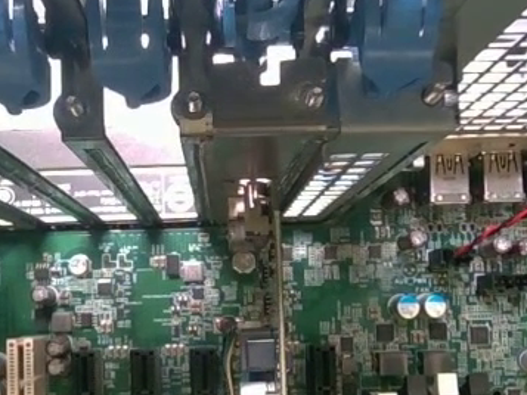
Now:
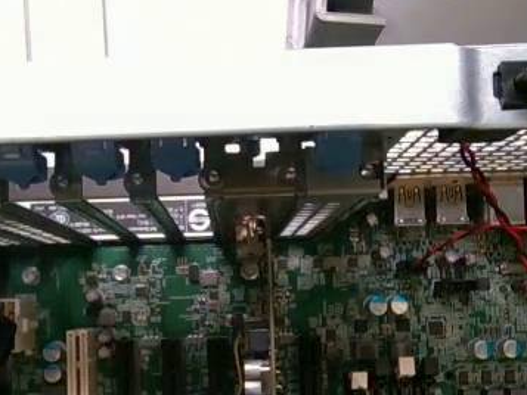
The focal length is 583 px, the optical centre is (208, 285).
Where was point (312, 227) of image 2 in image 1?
[328, 202]
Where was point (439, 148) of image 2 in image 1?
[514, 84]
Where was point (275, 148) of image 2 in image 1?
[292, 56]
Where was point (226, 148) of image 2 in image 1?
[214, 58]
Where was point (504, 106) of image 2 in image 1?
out of view
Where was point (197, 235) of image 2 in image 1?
[176, 216]
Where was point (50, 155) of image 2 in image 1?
out of view
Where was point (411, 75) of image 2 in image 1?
out of view
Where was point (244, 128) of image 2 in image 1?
out of view
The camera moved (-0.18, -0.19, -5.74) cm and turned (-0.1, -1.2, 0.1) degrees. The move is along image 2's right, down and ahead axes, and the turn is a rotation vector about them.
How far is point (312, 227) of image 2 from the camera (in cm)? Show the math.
Match in image 1: (328, 202)
Lens distortion: small
Without the rotation = (328, 202) rotated by (0.1, 1.2, -0.1) degrees = (341, 200)
Disparity in x = 341 - 312 = 29 px
Pixels from centre = 341 - 208 = 133 px
Depth = (focal length · move right - pixels from centre · move ahead) / disparity = (583 · (-0.18) - 133 · (-5.74)) / 29 = (-104.94 - (-763.42)) / 29 = 658.48 / 29 = 22.7 cm
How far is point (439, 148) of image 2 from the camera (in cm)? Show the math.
Match in image 1: (514, 84)
Lens distortion: small
Without the rotation = (514, 84) rotated by (0.1, 1.2, -0.1) degrees = (530, 80)
Disparity in x = 530 - 439 = 91 px
Pixels from centre = 530 - 208 = 322 px
Depth = (focal length · move right - pixels from centre · move ahead) / disparity = (583 · (-0.18) - 322 · (-5.74)) / 91 = (-104.94 - (-1848.28)) / 91 = 1743.34 / 91 = 19.2 cm
